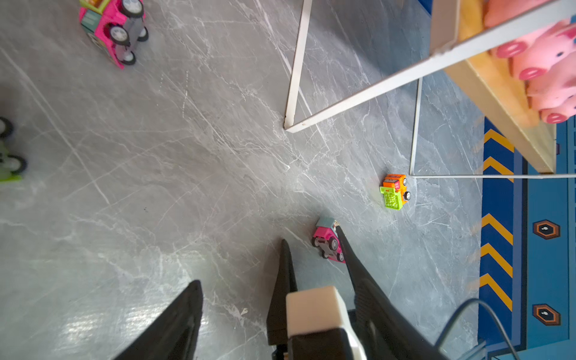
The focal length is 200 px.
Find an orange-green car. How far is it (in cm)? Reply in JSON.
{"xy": [393, 189], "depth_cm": 31.0}
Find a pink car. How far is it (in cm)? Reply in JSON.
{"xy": [111, 19], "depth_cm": 13.7}
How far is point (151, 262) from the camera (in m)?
0.170
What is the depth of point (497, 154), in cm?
61.8
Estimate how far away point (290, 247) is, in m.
0.241
